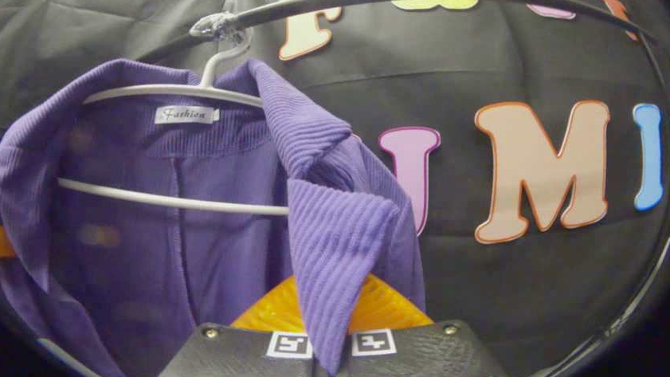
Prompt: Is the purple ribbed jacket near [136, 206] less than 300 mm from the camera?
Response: yes

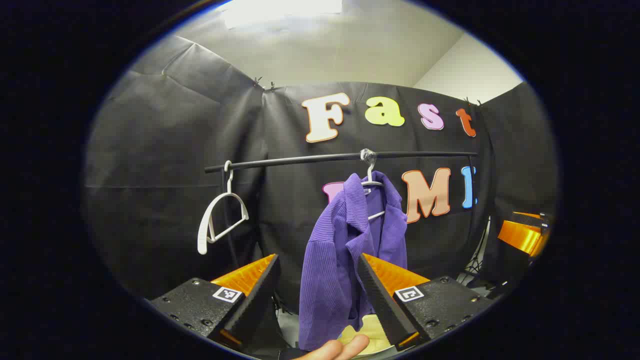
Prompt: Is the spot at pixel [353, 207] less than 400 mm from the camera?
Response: yes

